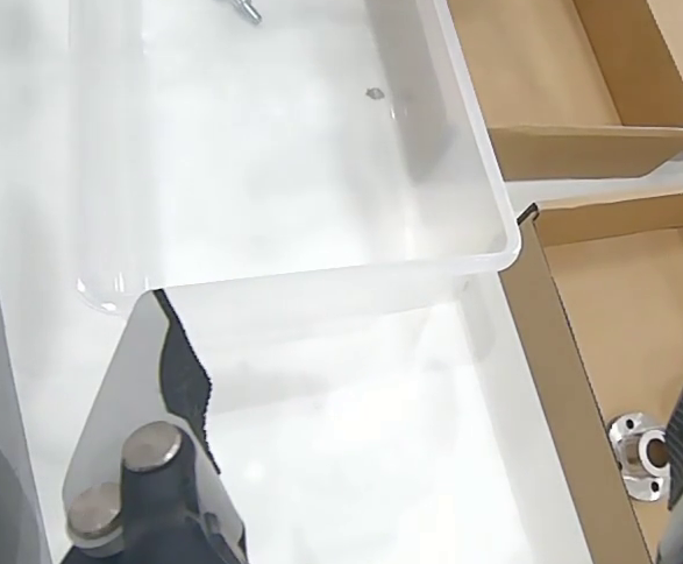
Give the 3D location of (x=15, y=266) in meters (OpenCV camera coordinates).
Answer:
(-0.168, -0.009, 0.334)

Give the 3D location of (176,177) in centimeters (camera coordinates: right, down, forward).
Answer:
(-9.7, -6.1, 35.9)

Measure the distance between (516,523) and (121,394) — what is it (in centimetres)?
30.1

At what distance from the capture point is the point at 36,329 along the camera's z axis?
1.068 ft

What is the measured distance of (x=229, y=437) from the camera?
0.326 m

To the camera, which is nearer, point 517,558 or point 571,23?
point 517,558

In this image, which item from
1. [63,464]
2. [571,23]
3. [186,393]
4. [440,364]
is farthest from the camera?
[571,23]

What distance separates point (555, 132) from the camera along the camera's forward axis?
1.172ft

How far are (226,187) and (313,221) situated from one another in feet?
0.183

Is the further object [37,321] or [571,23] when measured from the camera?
[571,23]

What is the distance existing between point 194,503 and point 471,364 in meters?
0.294

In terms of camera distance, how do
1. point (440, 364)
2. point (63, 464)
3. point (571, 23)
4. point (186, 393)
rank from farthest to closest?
point (571, 23)
point (440, 364)
point (63, 464)
point (186, 393)

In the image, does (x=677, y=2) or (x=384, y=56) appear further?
(x=677, y=2)

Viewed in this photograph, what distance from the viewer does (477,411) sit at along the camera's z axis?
352 millimetres

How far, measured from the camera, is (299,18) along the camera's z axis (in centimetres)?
41.0

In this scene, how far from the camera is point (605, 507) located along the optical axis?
1.012 ft

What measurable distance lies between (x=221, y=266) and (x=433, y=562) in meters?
0.206

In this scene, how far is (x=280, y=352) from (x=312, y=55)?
209 millimetres

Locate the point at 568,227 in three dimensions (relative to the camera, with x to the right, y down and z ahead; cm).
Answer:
(15.7, -3.5, 37.4)

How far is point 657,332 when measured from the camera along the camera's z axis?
393 millimetres

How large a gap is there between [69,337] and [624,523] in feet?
1.022

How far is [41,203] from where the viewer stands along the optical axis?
345 mm

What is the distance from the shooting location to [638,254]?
41.0cm
